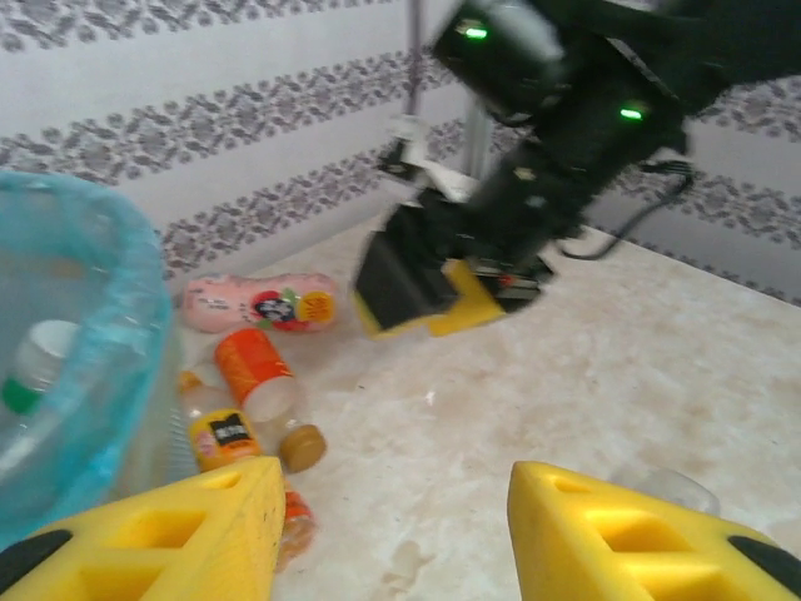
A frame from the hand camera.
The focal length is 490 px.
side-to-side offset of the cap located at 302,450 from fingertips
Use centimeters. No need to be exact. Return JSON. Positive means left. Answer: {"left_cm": 8}
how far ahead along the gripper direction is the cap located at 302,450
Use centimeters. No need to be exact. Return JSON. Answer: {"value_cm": 25}
